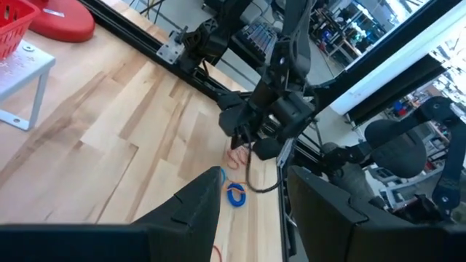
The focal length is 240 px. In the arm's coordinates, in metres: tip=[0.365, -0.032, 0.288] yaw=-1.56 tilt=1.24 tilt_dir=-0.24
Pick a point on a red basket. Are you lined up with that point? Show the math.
Red basket: at (20, 12)
Where the gripper would land if lowered straight down: below the image
Gap right in the image ~ -0.189 m
Gap up in the image ~ 0.180 m
Image right, in the arm's axes = (cos(yaw), sin(yaw)) = (cos(-1.56), sin(-1.56)) = (0.011, -1.000)
Image up, in the arm's axes = (-sin(yaw), cos(yaw)) = (1.000, 0.011)
Move = gap right * image right + gap up * image up = -0.189 * (0.011, -1.000) + 0.180 * (1.000, 0.011) = (0.178, 0.191) m
New position = tip + move = (0.365, -0.032) + (0.178, 0.191) = (0.543, 0.159) m
Length of the move = sqrt(0.178**2 + 0.191**2) = 0.261 m
Lined up (within 0.02 m)? 0.261 >= 0.02, so no
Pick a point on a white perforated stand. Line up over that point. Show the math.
White perforated stand: at (26, 65)
Where the gripper would land if lowered straight down: below the image
Gap right in the image ~ -0.172 m
Gap up in the image ~ 0.167 m
Image right, in the arm's axes = (cos(yaw), sin(yaw)) = (cos(-1.56), sin(-1.56)) = (0.011, -1.000)
Image up, in the arm's axes = (-sin(yaw), cos(yaw)) = (1.000, 0.011)
Move = gap right * image right + gap up * image up = -0.172 * (0.011, -1.000) + 0.167 * (1.000, 0.011) = (0.165, 0.174) m
New position = tip + move = (0.365, -0.032) + (0.165, 0.174) = (0.530, 0.142) m
Length of the move = sqrt(0.165**2 + 0.174**2) = 0.240 m
Lined up before the move (within 0.02 m)? 0.240 >= 0.02, so no
